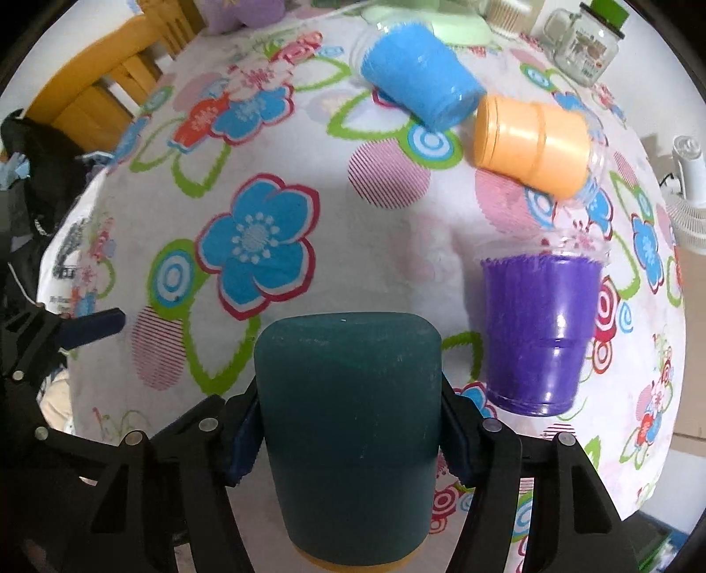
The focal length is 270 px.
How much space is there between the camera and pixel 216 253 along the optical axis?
16.1 centimetres

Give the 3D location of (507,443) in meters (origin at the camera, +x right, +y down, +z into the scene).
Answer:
(0.046, 0.041, 0.062)

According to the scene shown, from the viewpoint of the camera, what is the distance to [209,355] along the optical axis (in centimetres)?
15.2

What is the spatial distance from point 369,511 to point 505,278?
108 millimetres

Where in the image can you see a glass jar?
[585,49]

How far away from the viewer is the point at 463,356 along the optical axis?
0.480 ft

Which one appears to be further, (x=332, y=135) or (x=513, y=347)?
(x=332, y=135)

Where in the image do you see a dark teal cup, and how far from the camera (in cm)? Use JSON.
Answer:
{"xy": [349, 423], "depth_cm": 7.2}

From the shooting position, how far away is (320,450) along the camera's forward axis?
0.240ft

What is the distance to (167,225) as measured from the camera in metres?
0.17

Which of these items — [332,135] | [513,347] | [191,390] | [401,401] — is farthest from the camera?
[332,135]

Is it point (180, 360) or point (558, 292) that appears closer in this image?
point (558, 292)

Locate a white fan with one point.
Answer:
(689,199)

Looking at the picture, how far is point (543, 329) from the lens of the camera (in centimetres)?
9.1

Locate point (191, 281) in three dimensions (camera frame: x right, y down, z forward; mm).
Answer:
(-106, -13, 159)

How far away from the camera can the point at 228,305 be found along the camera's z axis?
0.16 m

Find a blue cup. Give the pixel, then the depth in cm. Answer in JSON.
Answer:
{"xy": [417, 79], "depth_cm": 12.6}

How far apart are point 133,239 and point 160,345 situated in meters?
0.10

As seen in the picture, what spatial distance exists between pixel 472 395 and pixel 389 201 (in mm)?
129

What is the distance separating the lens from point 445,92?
0.12m

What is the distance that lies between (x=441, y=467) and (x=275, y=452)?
11.0 cm

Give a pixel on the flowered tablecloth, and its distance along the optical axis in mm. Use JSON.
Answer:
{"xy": [397, 247], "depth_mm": 156}

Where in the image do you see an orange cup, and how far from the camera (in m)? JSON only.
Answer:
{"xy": [536, 143], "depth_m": 0.111}
